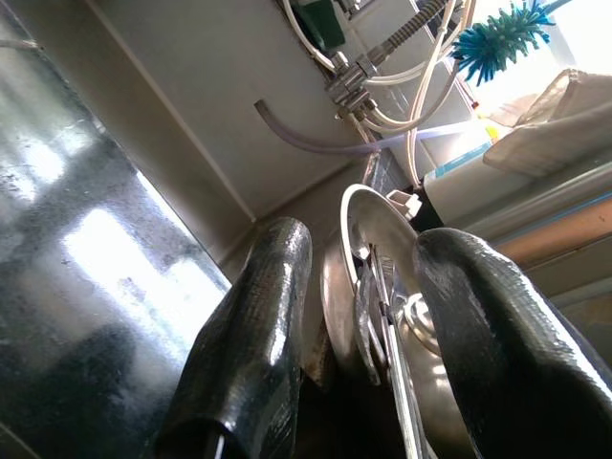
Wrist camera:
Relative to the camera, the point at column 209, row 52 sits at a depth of 50.8 cm.
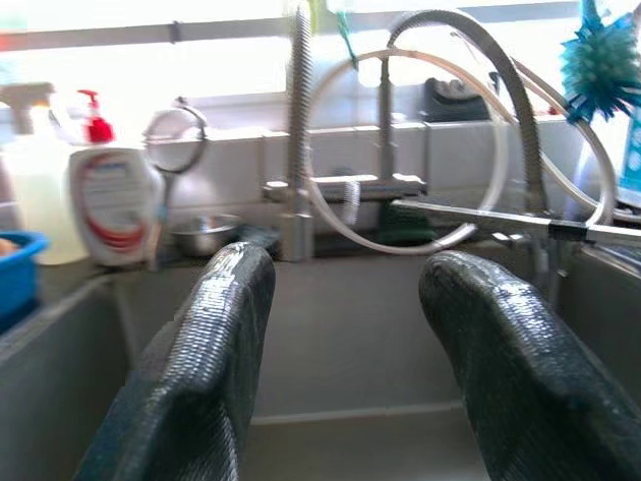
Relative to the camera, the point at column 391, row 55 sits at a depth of 43.0 cm.
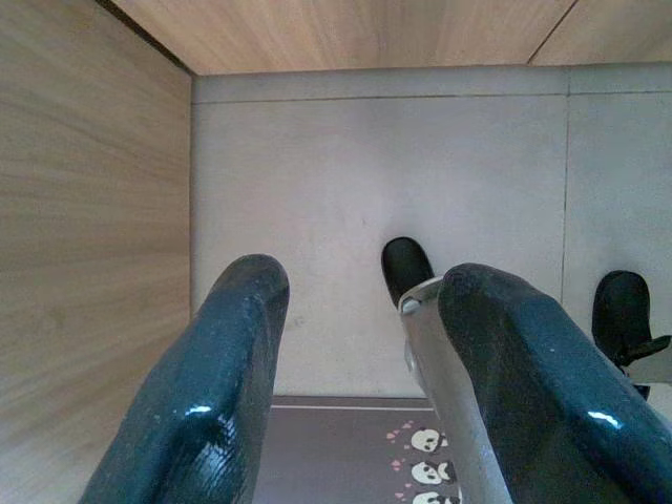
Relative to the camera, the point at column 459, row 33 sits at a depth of 49.6 cm.
